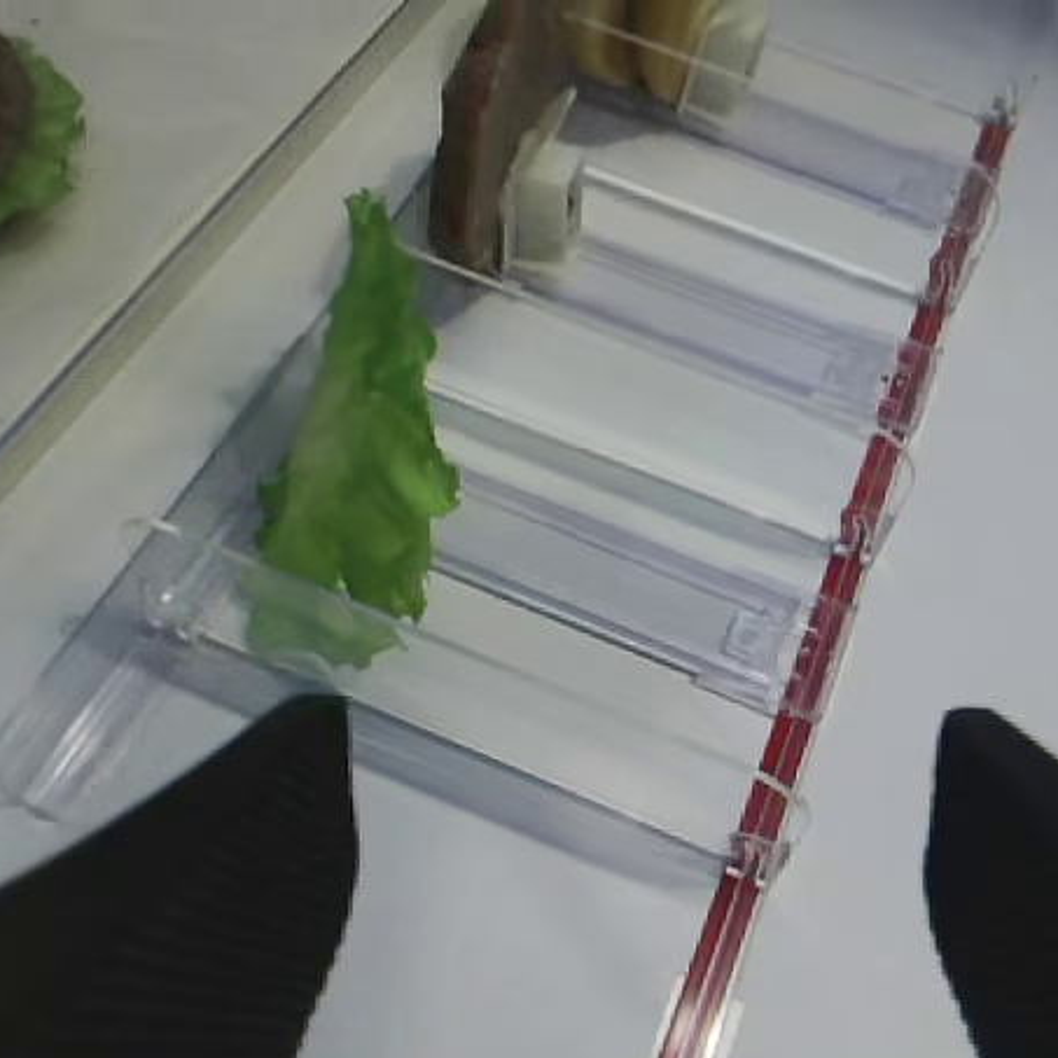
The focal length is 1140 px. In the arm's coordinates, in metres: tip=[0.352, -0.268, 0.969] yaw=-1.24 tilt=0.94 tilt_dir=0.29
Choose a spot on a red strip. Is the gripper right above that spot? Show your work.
Red strip: at (736, 900)
Spot straight below the gripper: (602, 1024)
Offset right in the picture ≈ 0.033 m
Offset up in the picture ≈ 0.030 m
Picture right, in the arm's axes = (cos(yaw), sin(yaw)) = (cos(-1.24), sin(-1.24)) = (0.325, -0.946)
Picture up, in the arm's axes = (-sin(yaw), cos(yaw)) = (0.946, 0.325)
Move = offset right × picture right + offset up × picture up = 0.033 × (0.325, -0.946) + 0.030 × (0.946, 0.325) = (0.039, -0.021) m
Target = tip + move = (0.352, -0.268) + (0.039, -0.021) = (0.391, -0.289) m
Distance to move = √(0.039² + (-0.021)²) = 0.044 m
Lined up (within 0.02 m)? 0.044 ≥ 0.02, so no
